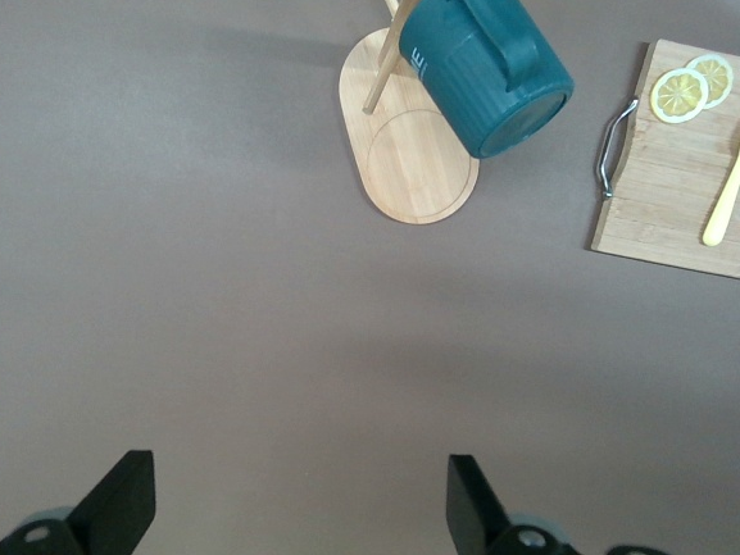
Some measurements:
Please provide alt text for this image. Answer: A mug hangs on a wooden stand near a cutting board with citrus slices, with two black gripper fingers at the bottom edge.
left or right for the cup seen at (x=490, y=64)
Reply in plain English. Answer: Right, judging by the image.
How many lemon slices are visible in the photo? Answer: Two lemon slices.
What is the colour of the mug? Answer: The mug is dark teal.
